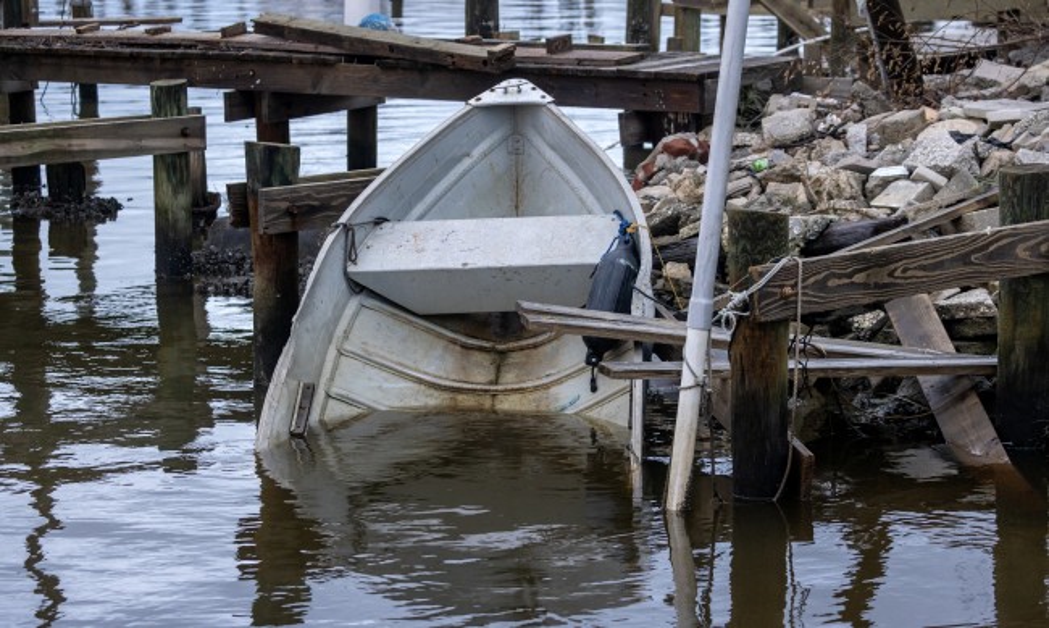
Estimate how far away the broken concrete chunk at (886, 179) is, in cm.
1053.1
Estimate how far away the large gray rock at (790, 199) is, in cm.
1073.4
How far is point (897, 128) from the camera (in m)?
11.77
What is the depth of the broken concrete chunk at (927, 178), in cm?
1030.5
